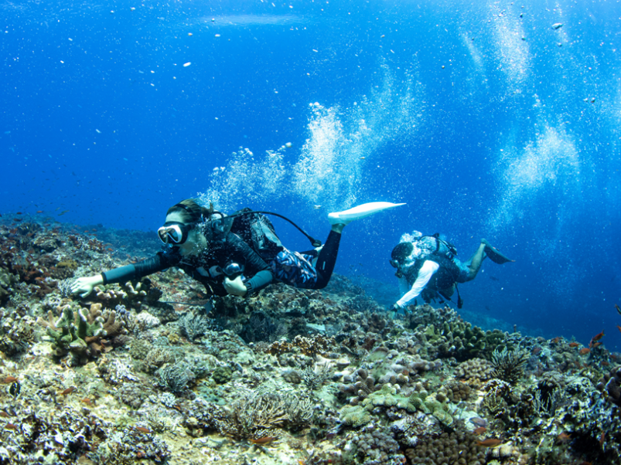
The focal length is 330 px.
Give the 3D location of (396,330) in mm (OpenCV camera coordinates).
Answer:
(1702, 1940, 6623)

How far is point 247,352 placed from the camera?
16.3ft

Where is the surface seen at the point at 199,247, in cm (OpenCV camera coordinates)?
(-167, 22, 497)

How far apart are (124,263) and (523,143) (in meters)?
87.8

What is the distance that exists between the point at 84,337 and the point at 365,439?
3607mm

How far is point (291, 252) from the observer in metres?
6.23

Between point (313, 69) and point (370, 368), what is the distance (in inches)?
3122

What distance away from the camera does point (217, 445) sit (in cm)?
316

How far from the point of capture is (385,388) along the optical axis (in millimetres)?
3835

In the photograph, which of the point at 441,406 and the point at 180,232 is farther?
the point at 180,232

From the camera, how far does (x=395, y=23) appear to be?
4725 cm

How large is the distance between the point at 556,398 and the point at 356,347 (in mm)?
2675

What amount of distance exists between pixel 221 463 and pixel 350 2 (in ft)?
168

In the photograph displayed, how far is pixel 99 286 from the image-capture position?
560 cm

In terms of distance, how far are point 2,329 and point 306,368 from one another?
3975 mm

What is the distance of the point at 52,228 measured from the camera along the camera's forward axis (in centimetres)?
1699

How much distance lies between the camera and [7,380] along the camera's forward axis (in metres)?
3.44

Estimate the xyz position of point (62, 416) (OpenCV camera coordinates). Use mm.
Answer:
(-2138, 1585, 2855)

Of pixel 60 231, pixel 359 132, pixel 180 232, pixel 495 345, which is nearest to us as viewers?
pixel 180 232

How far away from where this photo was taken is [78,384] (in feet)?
11.9

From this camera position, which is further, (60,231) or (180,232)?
(60,231)

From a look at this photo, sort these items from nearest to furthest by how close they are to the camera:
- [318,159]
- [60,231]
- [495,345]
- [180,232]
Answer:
[180,232] < [495,345] < [60,231] < [318,159]

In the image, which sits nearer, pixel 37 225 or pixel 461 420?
pixel 461 420
